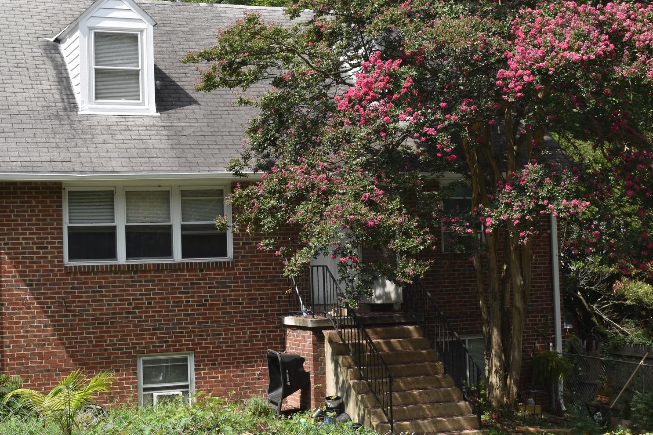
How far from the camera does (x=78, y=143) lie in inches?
533

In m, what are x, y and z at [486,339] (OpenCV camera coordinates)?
(2.77, 2.11, 14.47)

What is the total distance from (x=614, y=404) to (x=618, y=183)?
4664 mm

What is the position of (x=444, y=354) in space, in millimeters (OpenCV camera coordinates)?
(2107, 2451, 14967)

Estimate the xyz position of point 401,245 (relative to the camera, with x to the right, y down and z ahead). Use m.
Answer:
(0.98, 0.36, 10.87)

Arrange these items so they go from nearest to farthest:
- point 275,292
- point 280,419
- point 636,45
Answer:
point 636,45
point 280,419
point 275,292

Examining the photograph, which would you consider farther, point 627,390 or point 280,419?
point 627,390

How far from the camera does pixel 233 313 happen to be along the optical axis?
556 inches

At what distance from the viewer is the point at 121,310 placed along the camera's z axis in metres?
13.4

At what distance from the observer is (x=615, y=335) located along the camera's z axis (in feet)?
63.4

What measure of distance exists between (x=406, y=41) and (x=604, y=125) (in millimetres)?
3332

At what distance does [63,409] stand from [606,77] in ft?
25.5

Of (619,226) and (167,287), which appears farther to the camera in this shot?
(167,287)

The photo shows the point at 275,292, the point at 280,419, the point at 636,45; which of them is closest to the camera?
the point at 636,45

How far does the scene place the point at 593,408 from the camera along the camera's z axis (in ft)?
48.9

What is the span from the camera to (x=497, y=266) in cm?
1409

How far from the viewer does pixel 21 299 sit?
12902 mm

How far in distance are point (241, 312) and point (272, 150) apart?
288 centimetres

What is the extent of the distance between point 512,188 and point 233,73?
15.1 feet

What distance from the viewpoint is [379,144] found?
12265 mm

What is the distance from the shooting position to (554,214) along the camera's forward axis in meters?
10.7

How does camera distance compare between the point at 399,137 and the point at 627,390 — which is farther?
the point at 627,390

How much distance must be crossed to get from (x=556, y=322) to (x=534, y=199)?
6071 millimetres
